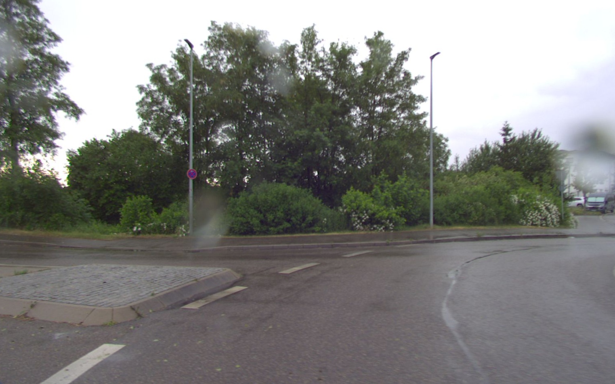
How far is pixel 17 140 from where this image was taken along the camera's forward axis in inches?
769

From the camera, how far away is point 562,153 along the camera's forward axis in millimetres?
34963

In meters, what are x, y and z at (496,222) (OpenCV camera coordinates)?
(9.84, 1.52, 20.67)

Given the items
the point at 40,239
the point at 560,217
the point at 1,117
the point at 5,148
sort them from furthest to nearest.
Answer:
the point at 560,217 > the point at 1,117 > the point at 5,148 > the point at 40,239

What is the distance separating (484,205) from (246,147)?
12506 mm

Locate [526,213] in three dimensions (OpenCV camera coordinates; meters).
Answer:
(12.21, 1.17, 22.08)

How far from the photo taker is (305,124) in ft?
77.4

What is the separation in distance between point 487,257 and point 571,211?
17.0 meters

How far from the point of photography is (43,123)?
2281cm

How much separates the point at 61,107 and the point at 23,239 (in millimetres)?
9057

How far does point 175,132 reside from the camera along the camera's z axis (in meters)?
22.0

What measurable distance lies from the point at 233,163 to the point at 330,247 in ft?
26.5

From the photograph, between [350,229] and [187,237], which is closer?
[187,237]

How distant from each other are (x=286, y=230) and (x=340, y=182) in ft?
20.1

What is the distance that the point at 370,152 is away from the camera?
825 inches

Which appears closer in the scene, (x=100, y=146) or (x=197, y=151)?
(x=197, y=151)

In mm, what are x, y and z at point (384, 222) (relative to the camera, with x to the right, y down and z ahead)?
(3376, 1282, 17564)

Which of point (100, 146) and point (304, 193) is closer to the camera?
point (304, 193)

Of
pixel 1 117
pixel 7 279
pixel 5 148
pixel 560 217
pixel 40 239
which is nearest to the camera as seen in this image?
pixel 7 279

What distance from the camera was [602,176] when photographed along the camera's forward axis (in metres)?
43.7

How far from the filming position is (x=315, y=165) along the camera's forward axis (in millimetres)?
20952

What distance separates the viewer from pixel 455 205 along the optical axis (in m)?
20.7

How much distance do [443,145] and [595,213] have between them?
19635 mm
